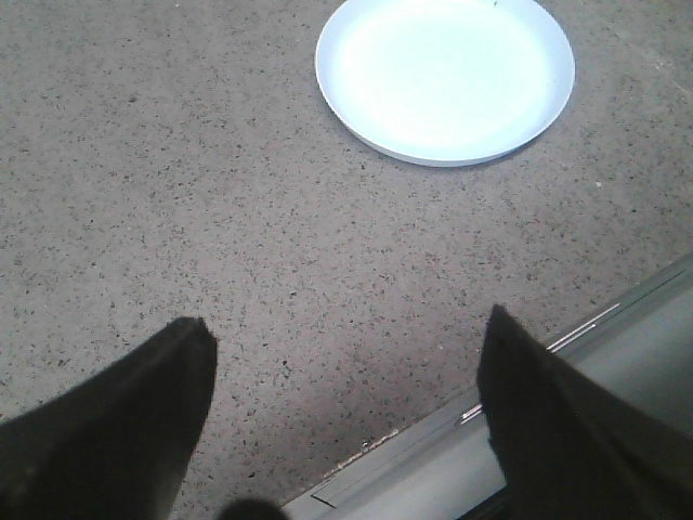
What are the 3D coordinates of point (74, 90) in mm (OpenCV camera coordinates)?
(-206, -109, 403)

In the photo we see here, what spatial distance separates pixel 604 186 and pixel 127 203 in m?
0.31

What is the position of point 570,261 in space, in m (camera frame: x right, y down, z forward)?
(0.136, 0.016, 0.325)

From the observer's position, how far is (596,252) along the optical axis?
0.33 m

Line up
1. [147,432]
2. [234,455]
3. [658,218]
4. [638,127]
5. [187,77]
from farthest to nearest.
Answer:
[187,77], [638,127], [658,218], [234,455], [147,432]

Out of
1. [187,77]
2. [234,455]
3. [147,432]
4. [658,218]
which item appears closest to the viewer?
[147,432]

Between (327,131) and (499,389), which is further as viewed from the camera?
(327,131)

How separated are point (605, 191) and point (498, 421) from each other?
0.936ft

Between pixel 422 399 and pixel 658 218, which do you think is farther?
pixel 658 218

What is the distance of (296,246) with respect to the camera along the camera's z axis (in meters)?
0.34

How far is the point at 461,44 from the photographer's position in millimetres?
409

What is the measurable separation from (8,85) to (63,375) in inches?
9.51

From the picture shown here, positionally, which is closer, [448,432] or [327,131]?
[448,432]

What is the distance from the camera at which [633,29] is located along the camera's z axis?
1.365 feet

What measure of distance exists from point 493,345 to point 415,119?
28.6 cm

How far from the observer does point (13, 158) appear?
1.228ft

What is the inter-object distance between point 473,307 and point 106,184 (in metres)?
0.25

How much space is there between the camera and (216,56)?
0.42 meters

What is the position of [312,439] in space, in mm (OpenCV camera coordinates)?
(-18, 107, 281)

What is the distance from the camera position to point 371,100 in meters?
0.39

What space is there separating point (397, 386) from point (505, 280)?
9.2cm

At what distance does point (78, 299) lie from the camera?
0.32 meters

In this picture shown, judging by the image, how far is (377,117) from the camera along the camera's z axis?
376 millimetres
